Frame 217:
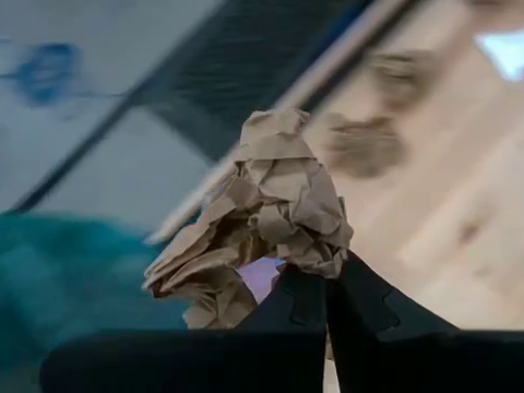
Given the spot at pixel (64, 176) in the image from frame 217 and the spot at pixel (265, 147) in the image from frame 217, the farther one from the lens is the spot at pixel (64, 176) in the image from frame 217.
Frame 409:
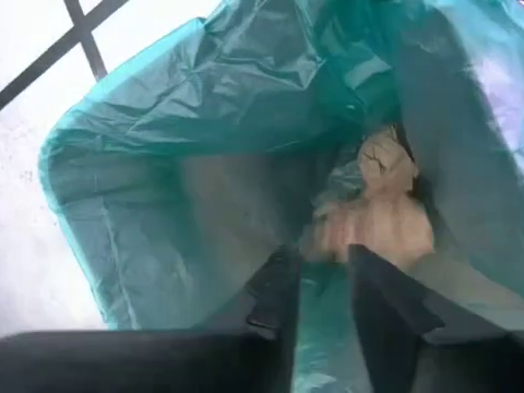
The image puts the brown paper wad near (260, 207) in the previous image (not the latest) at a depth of 9 centimetres.
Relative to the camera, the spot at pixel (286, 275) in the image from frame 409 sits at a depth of 8 centimetres.
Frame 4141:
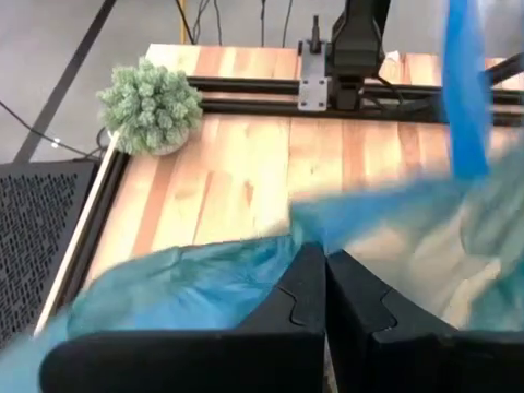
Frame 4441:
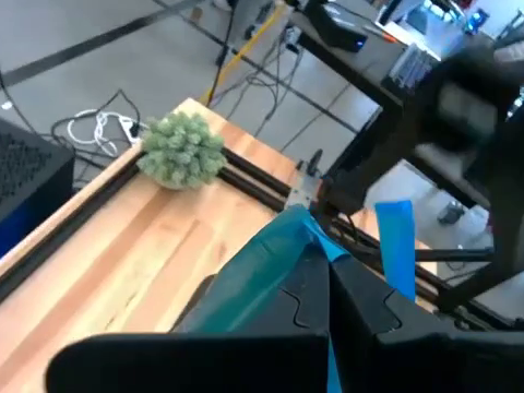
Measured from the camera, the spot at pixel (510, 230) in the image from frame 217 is 35 centimetres away.
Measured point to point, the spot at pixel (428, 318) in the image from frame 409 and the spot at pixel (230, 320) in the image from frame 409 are 3 centimetres apart.
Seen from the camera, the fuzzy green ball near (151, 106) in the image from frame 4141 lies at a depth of 51 centimetres.
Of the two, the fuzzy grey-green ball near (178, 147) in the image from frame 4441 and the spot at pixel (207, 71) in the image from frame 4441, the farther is the spot at pixel (207, 71) in the image from frame 4441.
